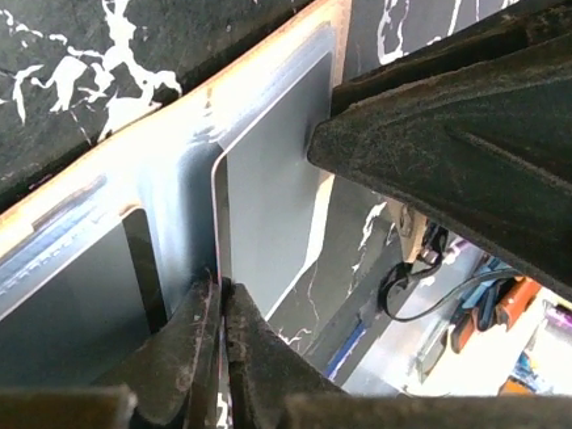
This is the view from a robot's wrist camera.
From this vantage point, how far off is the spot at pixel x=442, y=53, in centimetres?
About 14.4 centimetres.

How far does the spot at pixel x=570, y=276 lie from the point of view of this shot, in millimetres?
About 140 millimetres.

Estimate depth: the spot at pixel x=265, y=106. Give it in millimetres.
About 131 millimetres.

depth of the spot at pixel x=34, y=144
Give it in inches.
About 3.4 inches.

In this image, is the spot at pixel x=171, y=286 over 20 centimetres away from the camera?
No.

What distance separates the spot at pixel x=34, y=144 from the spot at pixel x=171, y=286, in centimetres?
About 5.3 centimetres.

